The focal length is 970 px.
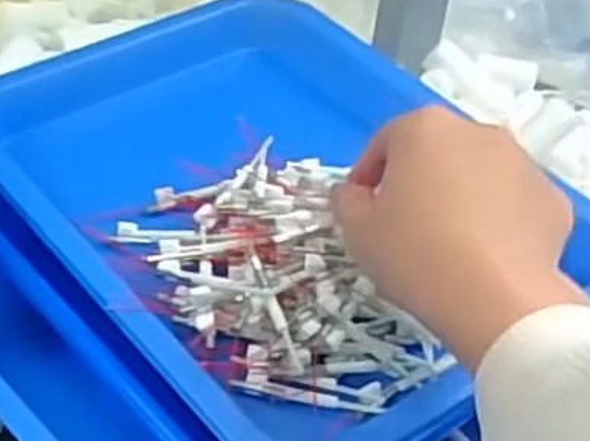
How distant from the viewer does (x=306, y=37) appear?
0.562 m

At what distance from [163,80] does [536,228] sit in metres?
0.272

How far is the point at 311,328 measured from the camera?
39.0 cm

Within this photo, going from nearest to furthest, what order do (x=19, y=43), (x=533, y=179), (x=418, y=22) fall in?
(x=533, y=179)
(x=19, y=43)
(x=418, y=22)

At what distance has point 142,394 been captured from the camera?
14.72 inches

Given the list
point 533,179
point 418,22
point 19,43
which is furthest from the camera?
point 418,22

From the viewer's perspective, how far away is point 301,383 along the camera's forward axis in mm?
389

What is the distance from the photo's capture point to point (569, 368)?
0.278m

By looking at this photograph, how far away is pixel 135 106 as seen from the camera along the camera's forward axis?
21.60 inches

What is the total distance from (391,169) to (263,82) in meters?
0.230

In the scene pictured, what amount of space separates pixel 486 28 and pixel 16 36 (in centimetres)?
33.1

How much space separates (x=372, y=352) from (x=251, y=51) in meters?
0.233

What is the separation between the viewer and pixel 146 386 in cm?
37.6

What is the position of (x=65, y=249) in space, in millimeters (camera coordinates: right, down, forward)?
(-100, 13, 412)

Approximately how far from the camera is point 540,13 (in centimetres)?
70.8

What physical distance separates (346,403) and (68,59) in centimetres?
25.2

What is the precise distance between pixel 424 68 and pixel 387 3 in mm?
45

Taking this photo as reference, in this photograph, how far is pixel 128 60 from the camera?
53.7 cm

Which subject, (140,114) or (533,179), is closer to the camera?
(533,179)

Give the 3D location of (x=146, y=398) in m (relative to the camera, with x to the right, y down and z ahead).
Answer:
(-0.058, 0.070, 0.372)

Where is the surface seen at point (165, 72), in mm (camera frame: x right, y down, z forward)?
(-74, -84, 551)

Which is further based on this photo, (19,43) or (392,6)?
(392,6)

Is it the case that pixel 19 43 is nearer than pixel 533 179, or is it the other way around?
pixel 533 179
